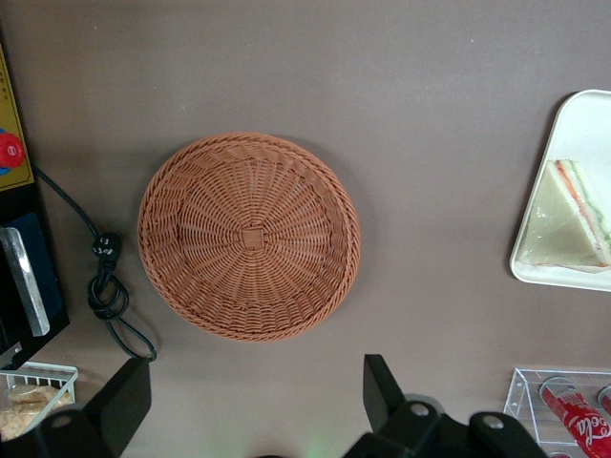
<question>Is the sandwich closer to the image's left edge than to its right edge?
1. yes 2. no</question>
<answer>2</answer>
<question>If the sandwich were slid straight up to the top edge of the photo, would it still be in the left half?
1. no 2. yes</question>
<answer>1</answer>
